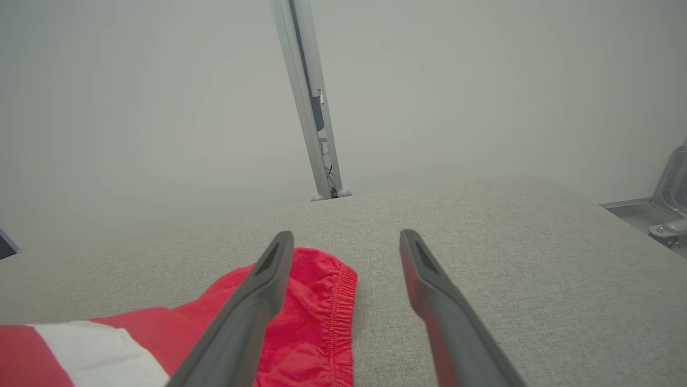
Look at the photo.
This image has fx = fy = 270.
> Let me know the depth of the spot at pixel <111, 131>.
0.624 metres
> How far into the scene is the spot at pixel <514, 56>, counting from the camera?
0.564 metres
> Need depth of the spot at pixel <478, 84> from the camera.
0.595 metres
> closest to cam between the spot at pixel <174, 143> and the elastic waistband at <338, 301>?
the elastic waistband at <338, 301>
